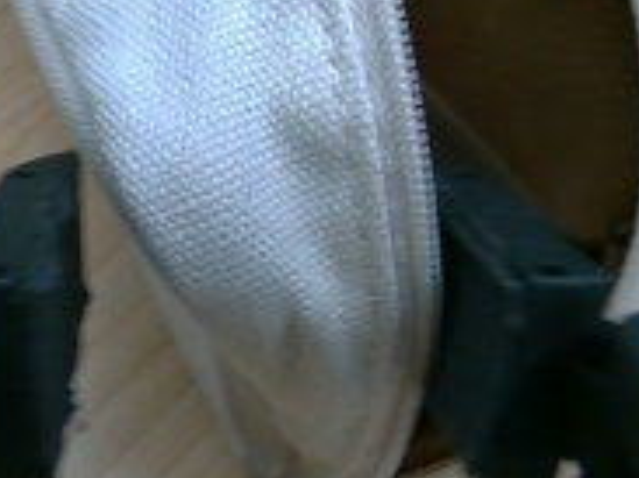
Q: Give the pixel coordinates of the pouch.
A: [270, 130]
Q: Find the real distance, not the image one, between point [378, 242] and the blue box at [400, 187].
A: This photo doesn't show any blue box.
Q: I'd like the distance from the camera to point [392, 221].
A: 86 millimetres
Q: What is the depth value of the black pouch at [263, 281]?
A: The camera can't see the black pouch from here.
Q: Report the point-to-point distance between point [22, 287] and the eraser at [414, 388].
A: I don't see an eraser.
